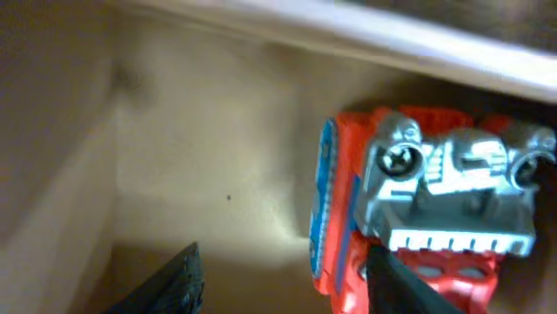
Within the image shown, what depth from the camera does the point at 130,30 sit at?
128mm

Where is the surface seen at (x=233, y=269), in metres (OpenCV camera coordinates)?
(-0.026, 0.070, 0.174)

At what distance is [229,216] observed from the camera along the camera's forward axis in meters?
0.16

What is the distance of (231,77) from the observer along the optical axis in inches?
5.31

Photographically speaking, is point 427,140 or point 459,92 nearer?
point 427,140

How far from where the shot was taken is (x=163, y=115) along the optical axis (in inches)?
5.55

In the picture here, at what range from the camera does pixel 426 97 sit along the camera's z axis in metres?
0.14

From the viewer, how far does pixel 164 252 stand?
0.17 meters

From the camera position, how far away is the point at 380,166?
0.10m

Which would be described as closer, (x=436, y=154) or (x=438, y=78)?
(x=436, y=154)

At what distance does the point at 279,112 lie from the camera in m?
0.14

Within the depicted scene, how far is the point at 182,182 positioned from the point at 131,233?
47 mm

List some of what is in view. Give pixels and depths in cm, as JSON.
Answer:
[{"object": "red toy truck", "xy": [418, 201], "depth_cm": 10.3}]

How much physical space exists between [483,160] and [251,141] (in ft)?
0.32

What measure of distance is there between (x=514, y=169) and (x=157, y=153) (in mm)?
155

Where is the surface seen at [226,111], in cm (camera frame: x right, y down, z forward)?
(-2.4, -2.2, 14.0)

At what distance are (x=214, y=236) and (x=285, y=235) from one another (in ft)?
0.14

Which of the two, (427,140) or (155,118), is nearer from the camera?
(427,140)
